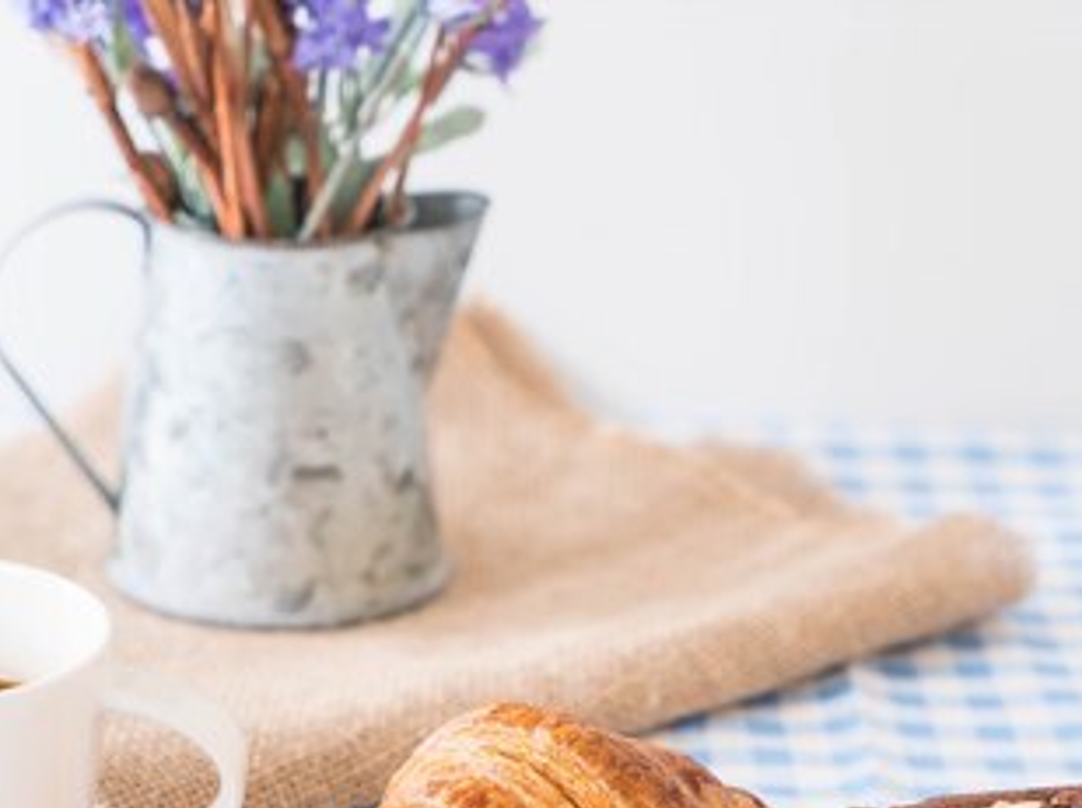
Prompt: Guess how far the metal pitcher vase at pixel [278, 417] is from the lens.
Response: 117.0 centimetres.

